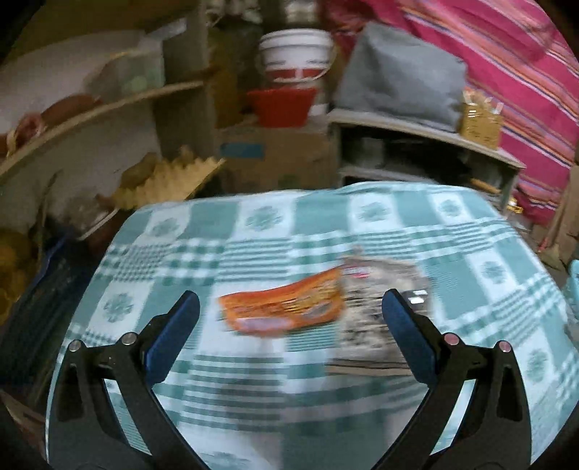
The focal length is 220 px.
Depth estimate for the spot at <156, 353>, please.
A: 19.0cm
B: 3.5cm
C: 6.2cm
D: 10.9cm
C: 6.2cm
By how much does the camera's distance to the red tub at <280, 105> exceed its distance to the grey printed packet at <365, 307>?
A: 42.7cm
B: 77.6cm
A: 42.7cm
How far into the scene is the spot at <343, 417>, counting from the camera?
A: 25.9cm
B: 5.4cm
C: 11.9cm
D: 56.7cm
C: 11.9cm
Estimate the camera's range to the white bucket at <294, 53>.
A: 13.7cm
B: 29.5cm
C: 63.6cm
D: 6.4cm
C: 63.6cm
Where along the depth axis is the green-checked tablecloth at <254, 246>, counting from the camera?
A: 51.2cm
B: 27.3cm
B: 27.3cm
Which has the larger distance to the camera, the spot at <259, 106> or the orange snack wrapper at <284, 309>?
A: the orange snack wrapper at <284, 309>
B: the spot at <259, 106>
B: the spot at <259, 106>
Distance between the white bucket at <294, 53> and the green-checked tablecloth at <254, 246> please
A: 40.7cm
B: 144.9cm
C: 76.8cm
C: 76.8cm
